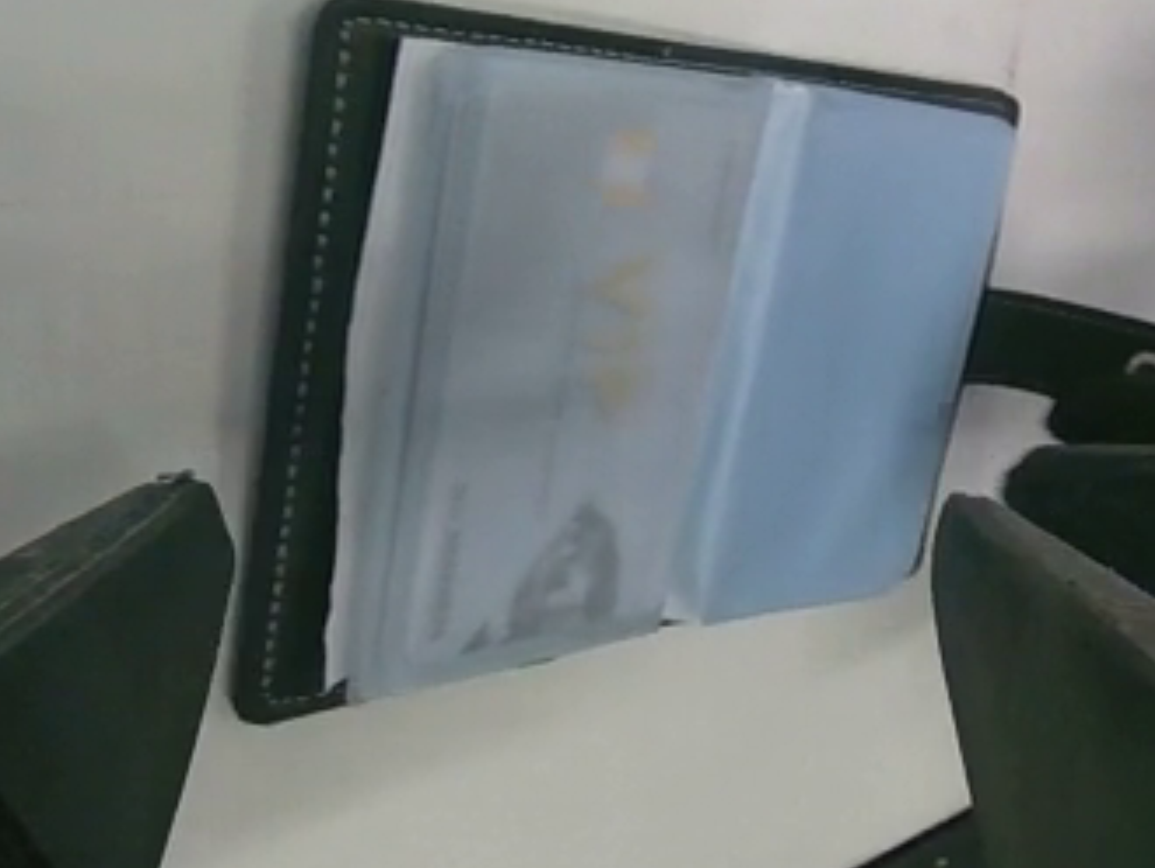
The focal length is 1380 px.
Input: Would the card holder seen at (621, 327) go between two walls 4 centimetres apart? Answer yes or no.
Output: No.
